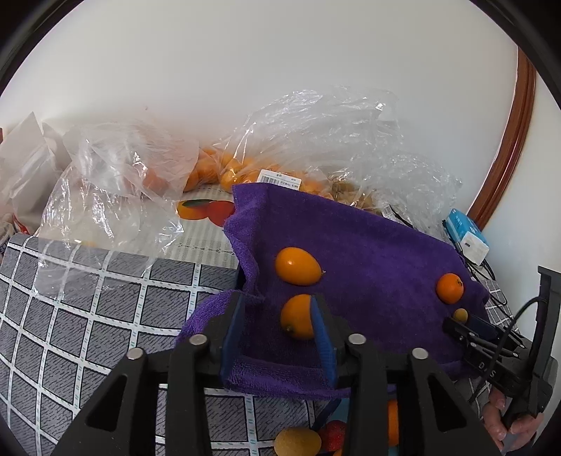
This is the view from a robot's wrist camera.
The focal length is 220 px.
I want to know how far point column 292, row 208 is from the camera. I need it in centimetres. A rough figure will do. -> 25
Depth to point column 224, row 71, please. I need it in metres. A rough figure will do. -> 0.25
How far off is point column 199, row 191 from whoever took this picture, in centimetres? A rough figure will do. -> 28
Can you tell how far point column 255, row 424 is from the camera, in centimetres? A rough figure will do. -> 10
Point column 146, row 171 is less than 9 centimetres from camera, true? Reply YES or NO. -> NO
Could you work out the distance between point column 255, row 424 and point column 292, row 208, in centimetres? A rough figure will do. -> 21
